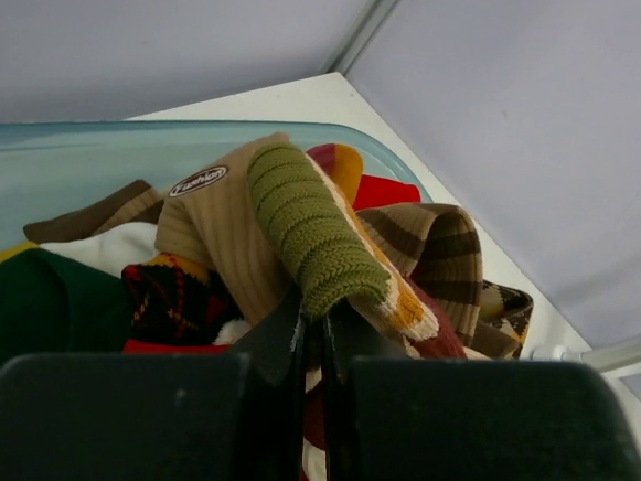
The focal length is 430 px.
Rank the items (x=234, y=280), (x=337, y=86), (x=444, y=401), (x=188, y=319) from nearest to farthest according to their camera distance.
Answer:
(x=444, y=401), (x=234, y=280), (x=188, y=319), (x=337, y=86)

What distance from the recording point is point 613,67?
44.9 centimetres

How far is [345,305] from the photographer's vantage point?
111 millimetres

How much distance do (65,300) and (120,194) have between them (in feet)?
0.310

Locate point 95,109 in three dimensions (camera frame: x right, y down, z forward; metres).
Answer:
(-0.190, -0.111, 0.363)

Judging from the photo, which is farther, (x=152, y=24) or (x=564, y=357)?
(x=564, y=357)

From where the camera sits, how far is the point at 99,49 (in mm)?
316

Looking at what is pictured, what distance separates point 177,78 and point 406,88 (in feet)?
1.021

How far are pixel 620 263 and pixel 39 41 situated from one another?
2.041 feet

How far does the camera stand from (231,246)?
15.1 cm

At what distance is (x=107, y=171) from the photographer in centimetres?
23.3

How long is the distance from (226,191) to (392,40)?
1.602 feet

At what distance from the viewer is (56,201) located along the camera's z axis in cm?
21.7

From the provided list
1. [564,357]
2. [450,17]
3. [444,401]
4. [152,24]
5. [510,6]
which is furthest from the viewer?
[450,17]

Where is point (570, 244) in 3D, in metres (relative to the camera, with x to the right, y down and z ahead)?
(0.319, 0.005, 0.545)

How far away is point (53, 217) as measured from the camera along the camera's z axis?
21.9 centimetres

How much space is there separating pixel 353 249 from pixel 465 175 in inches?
20.39

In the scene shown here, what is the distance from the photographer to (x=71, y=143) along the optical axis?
0.713ft

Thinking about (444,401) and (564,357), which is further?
(564,357)

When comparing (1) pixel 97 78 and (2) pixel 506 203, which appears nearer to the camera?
(1) pixel 97 78

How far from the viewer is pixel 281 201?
12.6cm

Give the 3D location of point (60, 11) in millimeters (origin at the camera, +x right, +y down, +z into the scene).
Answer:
(-166, -146, 271)

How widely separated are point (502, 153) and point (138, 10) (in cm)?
43.9
